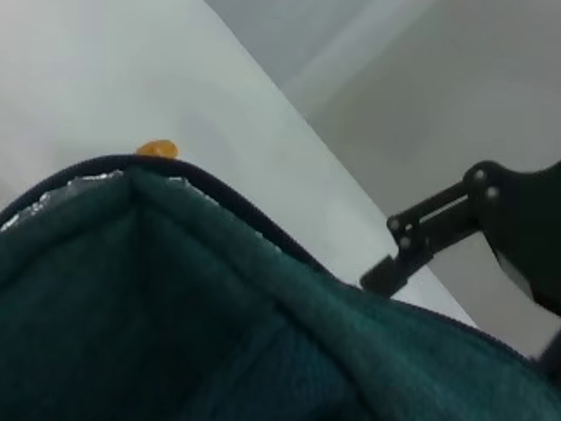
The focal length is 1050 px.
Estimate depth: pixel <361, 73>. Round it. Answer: 68 inches.
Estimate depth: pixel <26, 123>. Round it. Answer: 22 inches.
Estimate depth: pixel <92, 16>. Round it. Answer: 28 inches.
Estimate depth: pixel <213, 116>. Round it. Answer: 30 inches.
